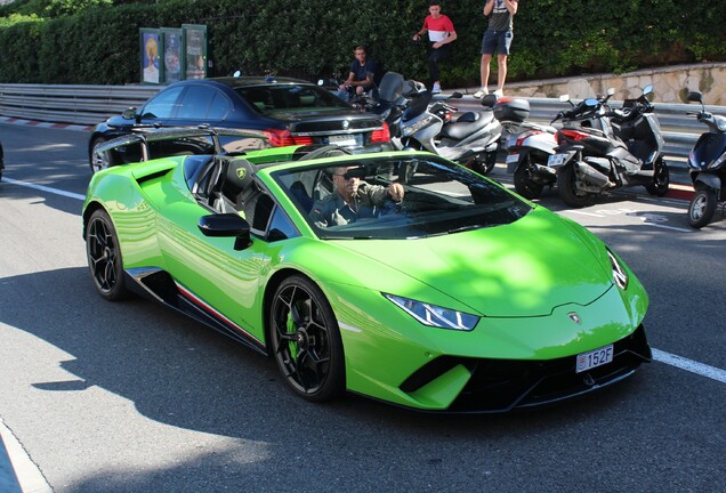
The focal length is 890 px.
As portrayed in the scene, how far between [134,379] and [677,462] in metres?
3.05

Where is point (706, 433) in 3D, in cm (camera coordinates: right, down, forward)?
(158, 86, 410)

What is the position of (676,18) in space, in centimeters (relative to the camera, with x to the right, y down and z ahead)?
(568, -413, 1608)

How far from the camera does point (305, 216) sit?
505 cm

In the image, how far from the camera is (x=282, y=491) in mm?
3777

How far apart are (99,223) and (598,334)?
4.21 metres

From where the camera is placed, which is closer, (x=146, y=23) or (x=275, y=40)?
(x=275, y=40)

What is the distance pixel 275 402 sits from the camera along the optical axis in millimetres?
4770

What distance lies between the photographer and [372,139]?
35.2ft

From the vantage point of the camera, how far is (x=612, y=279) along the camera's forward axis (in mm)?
4719

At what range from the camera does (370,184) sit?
539 centimetres

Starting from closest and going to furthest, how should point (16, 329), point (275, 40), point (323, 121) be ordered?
point (16, 329)
point (323, 121)
point (275, 40)

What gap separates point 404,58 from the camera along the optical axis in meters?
18.3

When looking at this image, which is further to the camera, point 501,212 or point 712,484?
point 501,212

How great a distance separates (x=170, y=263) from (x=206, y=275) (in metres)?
0.52

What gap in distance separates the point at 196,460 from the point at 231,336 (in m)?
1.29

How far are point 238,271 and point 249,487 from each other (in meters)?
1.64

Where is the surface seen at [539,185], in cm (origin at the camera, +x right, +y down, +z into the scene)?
(210, -73, 1057)

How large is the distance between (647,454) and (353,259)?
1690mm

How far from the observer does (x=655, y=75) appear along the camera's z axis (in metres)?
16.7

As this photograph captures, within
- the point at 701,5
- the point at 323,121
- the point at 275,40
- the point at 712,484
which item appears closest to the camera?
the point at 712,484

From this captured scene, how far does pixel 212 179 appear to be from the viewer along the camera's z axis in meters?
6.00

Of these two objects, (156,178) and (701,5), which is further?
(701,5)
